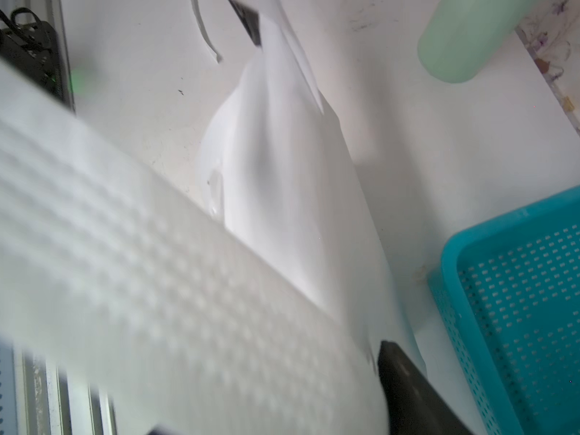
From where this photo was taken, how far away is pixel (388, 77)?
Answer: 0.366 meters
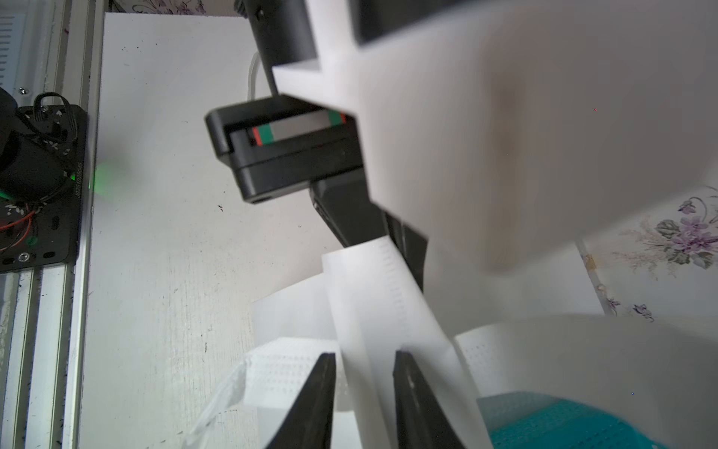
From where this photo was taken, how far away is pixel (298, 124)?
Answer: 0.082 meters
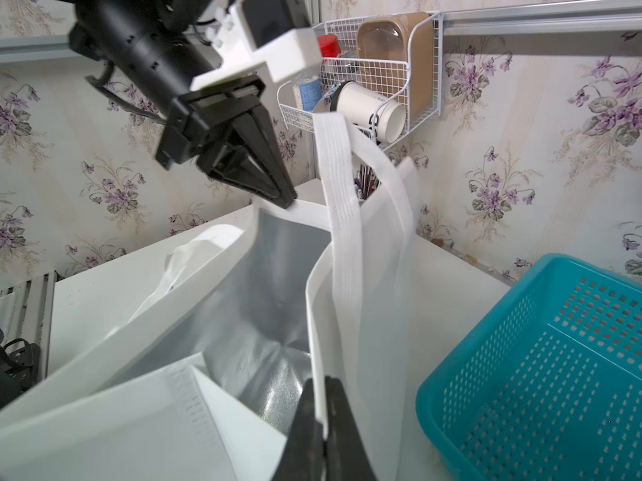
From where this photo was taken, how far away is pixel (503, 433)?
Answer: 0.328 meters
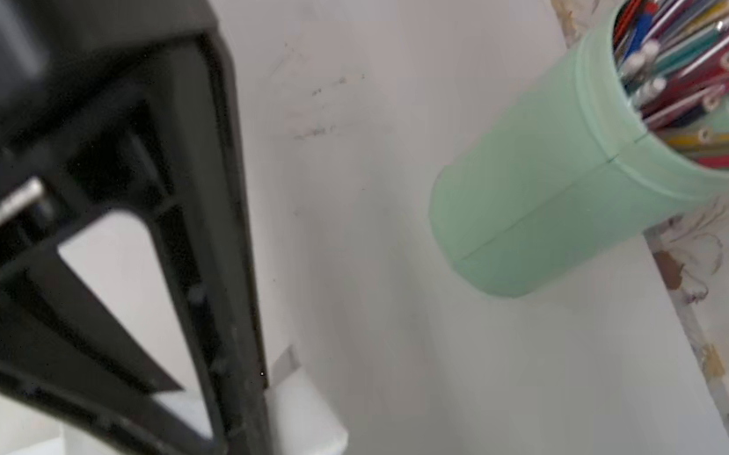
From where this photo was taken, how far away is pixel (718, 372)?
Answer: 0.534 meters
